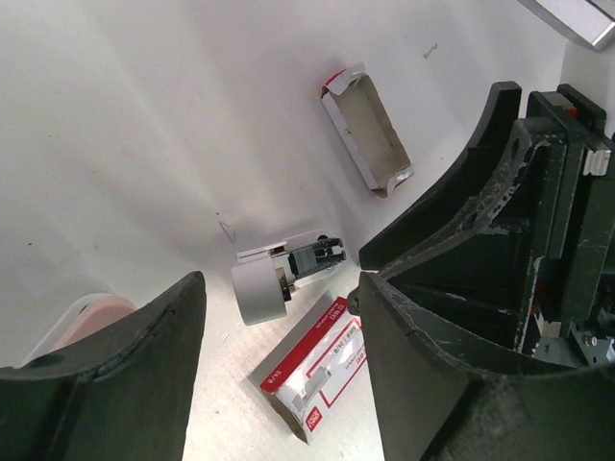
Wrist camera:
Is the gap between the camera and the spot at <8, 297> smaller than 22 cm? (Y/N) -> Y.
How long would a straight line from the spot at <8, 297> to the spot at <198, 376> be (centimetres)? -> Roughly 8.5 cm.
Checking: how far is the spot at <12, 152> from my camera right now (centimetres)? -> Roughly 15.9 cm.
The spot at <104, 305> is how far from the spot at <209, 111> (centimetres)? -> Roughly 11.1 cm.
I want to know how far the spot at <509, 122> is from the spot at <12, 152>. Measure in centimetres. -> Roughly 21.5 cm.
